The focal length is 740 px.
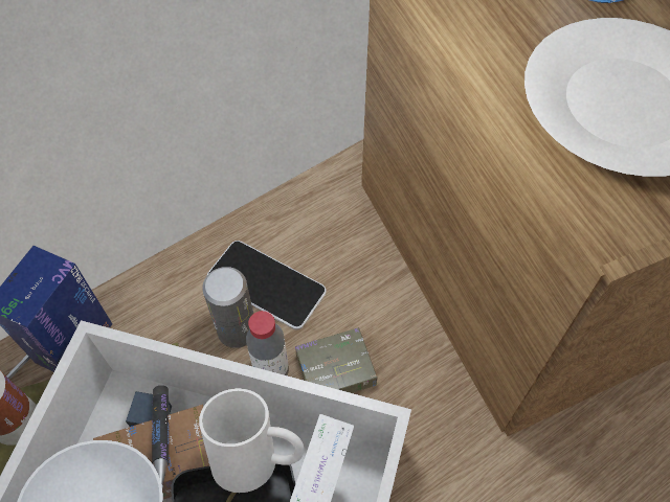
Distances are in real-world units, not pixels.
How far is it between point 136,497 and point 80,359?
174mm

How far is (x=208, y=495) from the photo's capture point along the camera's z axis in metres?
0.840

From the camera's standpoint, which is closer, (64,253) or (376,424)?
(376,424)

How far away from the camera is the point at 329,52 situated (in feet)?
7.076

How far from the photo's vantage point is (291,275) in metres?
1.036

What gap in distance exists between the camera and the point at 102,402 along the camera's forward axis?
0.947m

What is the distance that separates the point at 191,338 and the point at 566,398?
0.492m

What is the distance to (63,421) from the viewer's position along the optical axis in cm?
86.8

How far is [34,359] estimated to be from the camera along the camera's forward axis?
95.7 cm

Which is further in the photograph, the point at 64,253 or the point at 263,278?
the point at 64,253

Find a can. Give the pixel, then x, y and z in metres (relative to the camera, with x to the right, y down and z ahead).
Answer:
(228,304), at (-0.126, 0.064, 0.877)

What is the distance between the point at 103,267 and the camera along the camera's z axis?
1.790 meters

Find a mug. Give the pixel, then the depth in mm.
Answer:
(238, 426), 834 mm

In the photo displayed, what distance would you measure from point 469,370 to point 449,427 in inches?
3.12

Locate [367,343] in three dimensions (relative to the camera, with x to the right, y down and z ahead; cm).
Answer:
(4.5, 12.5, 99.1)

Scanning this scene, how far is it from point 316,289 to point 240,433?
0.827 ft

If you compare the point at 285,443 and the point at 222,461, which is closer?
the point at 222,461

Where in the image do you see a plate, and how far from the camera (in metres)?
(631, 96), 0.665 metres

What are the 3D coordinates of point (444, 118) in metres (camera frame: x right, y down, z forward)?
(0.112, -0.135, 0.748)

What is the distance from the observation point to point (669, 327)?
80.7 centimetres
